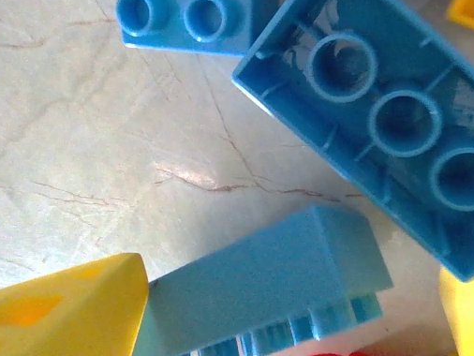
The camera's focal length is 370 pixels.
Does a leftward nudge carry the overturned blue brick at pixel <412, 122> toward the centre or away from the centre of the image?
toward the centre

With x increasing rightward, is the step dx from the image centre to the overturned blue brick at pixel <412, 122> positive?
yes

